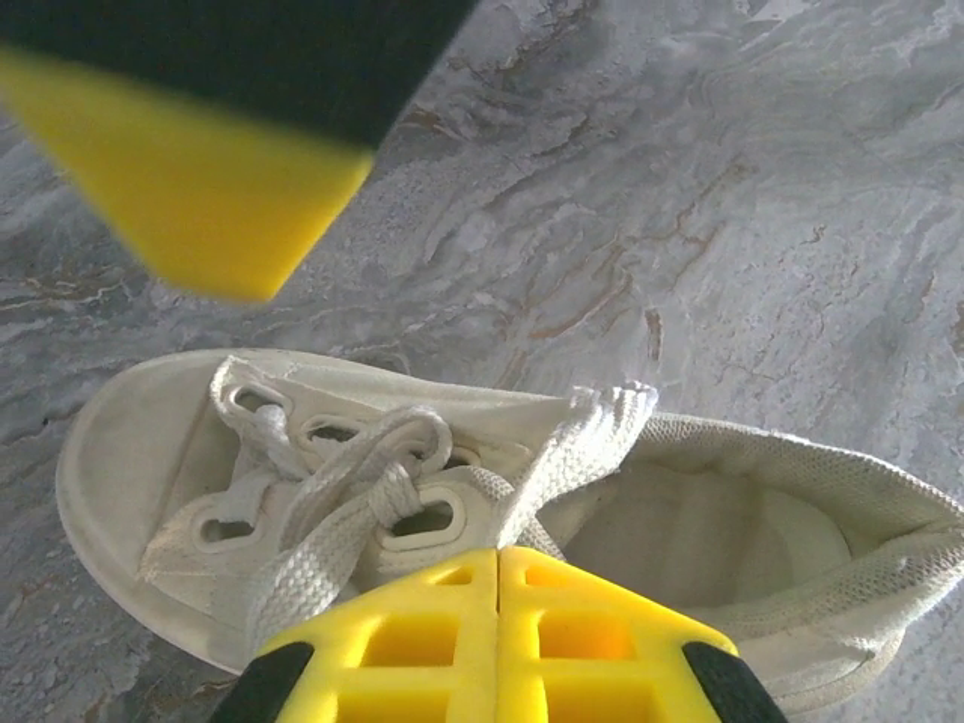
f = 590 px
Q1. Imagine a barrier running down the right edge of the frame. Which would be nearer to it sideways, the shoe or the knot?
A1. the knot

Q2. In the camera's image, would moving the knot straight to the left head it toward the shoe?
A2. yes

